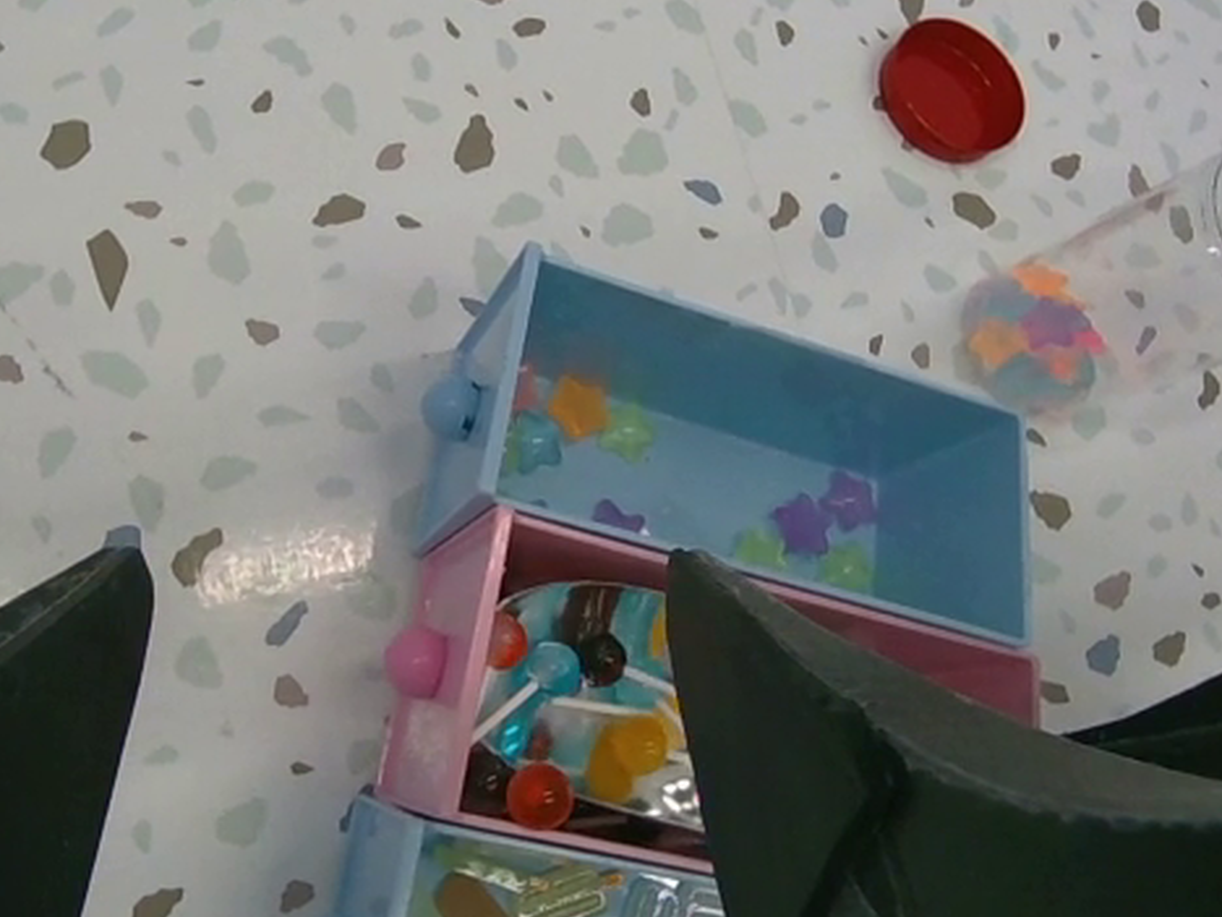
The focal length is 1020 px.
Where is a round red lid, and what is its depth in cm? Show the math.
Position in the image: (951, 92)
Endpoints: (900, 41), (1003, 144)
Size in the image = √((1003 - 900)² + (144 - 41)²) = 146 px
Actual size ≈ 6.2 cm
Depth = focal length · actual size / size in the image = 1020 · 6.2 / 146 = 43.3 cm
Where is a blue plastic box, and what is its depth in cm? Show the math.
Position in the image: (753, 414)
Endpoints: (432, 390), (1024, 486)
Size in the image = √((1024 - 432)² + (486 - 390)²) = 600 px
Actual size ≈ 18.2 cm
Depth = focal length · actual size / size in the image = 1020 · 18.2 / 600 = 30.9 cm
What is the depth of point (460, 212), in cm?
36.2
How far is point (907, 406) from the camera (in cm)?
31.7
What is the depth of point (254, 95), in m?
0.35
